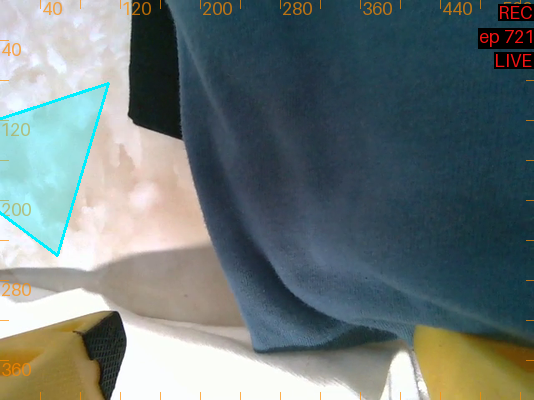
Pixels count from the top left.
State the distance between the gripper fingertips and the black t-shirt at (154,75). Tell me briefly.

The fingertips are 4.0 inches from the black t-shirt at (154,75).

